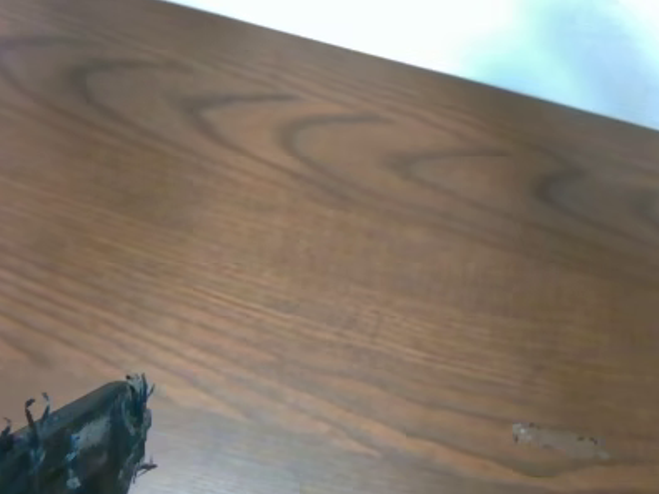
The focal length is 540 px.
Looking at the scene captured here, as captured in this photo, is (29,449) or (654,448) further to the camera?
(654,448)

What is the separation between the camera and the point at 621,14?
14.90 inches

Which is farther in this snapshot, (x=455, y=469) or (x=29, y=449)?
(x=455, y=469)

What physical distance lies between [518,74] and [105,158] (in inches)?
15.02

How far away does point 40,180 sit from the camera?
505mm

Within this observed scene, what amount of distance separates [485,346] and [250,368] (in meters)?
0.195

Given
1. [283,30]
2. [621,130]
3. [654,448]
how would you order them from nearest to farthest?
[654,448], [621,130], [283,30]

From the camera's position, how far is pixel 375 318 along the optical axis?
45.6 cm

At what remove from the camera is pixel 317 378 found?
1.463 feet

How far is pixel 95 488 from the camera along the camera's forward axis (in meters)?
0.094

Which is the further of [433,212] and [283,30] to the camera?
[283,30]

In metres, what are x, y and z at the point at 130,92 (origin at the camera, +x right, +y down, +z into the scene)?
(-0.181, -0.144, 0.524)

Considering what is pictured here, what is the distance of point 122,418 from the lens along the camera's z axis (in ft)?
0.322

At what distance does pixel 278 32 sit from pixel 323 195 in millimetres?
176

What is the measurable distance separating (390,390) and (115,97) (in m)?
0.364

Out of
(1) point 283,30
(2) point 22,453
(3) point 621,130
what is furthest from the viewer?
(1) point 283,30

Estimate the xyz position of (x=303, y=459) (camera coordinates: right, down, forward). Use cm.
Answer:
(-1.9, 16.7, 43.0)

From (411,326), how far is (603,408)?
17.4 cm

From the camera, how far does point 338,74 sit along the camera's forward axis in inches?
20.48

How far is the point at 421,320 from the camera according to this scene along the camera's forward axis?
0.453 m

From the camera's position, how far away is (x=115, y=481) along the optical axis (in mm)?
97

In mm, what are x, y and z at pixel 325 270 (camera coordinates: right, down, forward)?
(-2, 20, 470)

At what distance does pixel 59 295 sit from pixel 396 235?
0.285 meters
